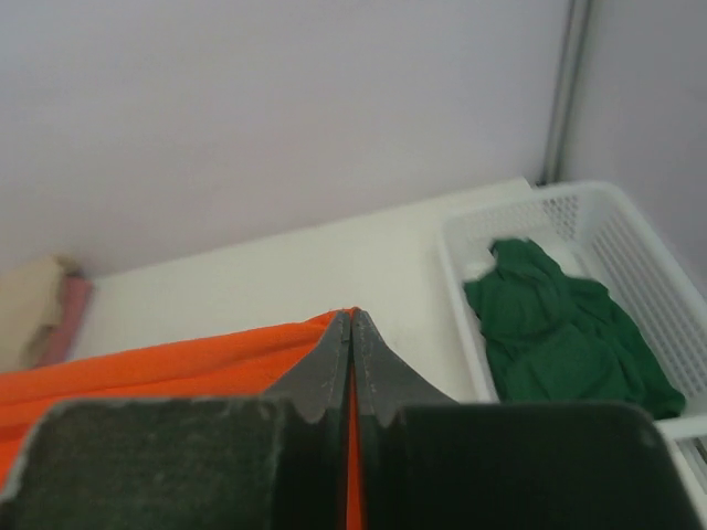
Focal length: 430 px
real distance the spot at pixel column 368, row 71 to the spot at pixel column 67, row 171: 0.50 meters.
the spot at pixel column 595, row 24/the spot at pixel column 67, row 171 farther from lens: The spot at pixel column 67, row 171.
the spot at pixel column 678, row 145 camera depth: 0.48 meters.
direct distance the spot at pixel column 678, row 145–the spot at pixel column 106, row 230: 0.88 meters.
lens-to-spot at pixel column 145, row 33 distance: 0.55 meters.
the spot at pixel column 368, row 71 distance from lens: 0.62 meters.
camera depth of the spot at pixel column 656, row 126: 0.51 meters.
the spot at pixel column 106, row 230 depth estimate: 0.79 meters.
